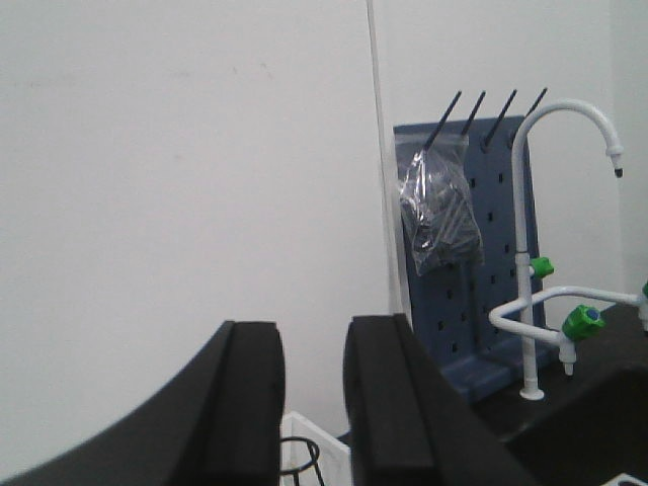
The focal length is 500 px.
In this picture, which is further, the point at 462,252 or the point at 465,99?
the point at 465,99

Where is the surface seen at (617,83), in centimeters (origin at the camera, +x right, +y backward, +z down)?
(84.6, -136.0, -37.7)

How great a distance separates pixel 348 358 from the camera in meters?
0.104

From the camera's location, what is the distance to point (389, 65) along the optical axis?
950 millimetres

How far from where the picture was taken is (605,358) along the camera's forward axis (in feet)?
3.561

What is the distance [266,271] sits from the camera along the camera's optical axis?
0.828m

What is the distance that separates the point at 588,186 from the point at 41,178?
1293 millimetres

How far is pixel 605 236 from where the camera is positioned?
54.52 inches

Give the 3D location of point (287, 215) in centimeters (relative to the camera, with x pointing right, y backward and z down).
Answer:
(-3.6, -84.7, -1.0)

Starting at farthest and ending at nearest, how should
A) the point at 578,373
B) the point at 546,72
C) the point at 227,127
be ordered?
1. the point at 546,72
2. the point at 578,373
3. the point at 227,127

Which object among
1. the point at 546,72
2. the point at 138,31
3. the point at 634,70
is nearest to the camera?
the point at 138,31

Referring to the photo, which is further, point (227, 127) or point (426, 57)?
point (426, 57)

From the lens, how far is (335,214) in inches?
35.51

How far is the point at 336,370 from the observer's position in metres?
0.910

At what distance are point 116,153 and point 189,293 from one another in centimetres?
23.0

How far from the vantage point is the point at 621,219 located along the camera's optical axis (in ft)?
4.658

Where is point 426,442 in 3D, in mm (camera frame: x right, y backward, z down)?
(18, -73, 33)

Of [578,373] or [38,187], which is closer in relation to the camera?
[38,187]

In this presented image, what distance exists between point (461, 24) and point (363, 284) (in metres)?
0.586

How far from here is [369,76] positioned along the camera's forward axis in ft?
3.063

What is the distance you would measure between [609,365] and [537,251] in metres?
0.278

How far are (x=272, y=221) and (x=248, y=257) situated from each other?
7.4 cm

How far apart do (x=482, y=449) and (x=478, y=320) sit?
3.509 ft
